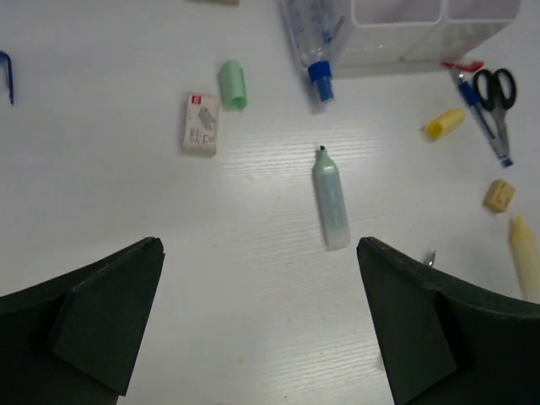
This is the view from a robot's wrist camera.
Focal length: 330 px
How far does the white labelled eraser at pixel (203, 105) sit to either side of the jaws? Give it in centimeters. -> Something like 5.8 centimeters left.
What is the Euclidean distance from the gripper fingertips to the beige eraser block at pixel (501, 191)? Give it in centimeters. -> About 34.7 centimeters from the beige eraser block at pixel (501, 191).
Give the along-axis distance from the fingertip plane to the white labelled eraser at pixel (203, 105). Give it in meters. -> Something like 0.187 meters.
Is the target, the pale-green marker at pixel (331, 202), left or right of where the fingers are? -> That's right.
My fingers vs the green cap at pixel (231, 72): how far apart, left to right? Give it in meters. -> Looks like 0.033 meters left.
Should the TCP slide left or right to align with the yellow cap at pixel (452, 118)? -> Right.
